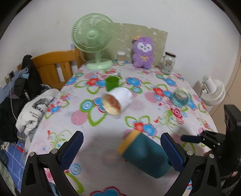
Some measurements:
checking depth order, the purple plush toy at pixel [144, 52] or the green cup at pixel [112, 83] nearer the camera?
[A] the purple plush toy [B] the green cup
[B]
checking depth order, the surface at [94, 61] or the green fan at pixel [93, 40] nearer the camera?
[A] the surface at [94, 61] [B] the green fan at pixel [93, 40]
[B]
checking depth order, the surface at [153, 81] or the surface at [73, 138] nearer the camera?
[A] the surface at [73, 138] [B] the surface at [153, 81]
[A]
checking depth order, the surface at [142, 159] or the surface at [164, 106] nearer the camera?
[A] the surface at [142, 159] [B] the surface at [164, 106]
[A]
